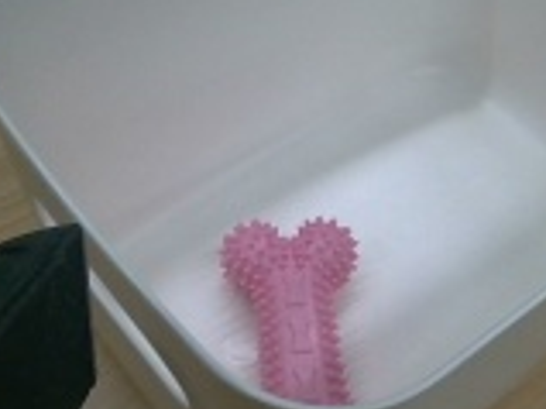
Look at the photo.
point (317, 152) camera distance (inches): 14.8
range to the tub at (135, 56) (inches): 11.3
the pink spiky bone toy at (303, 311) depth (from camera) (inches): 11.5
viewer distance to point (310, 311) (inches): 11.5
point (156, 104) distance from lens (inches): 12.2
camera distance point (108, 225) minus point (46, 39) (inches): 2.7
point (424, 286) observed depth (inches): 13.2
